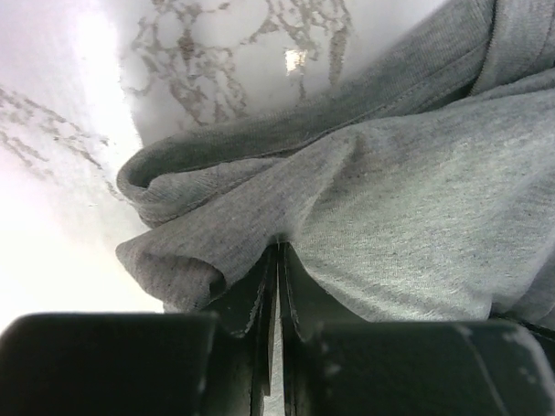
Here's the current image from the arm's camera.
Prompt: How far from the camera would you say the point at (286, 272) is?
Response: 11.3 centimetres

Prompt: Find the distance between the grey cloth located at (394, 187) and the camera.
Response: 13.0 centimetres

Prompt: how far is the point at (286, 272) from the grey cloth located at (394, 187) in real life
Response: 5.1 centimetres

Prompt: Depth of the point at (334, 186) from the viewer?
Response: 13.0 centimetres

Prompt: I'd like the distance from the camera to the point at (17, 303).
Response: 14.5 centimetres

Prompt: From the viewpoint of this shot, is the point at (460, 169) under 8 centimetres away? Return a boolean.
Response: False

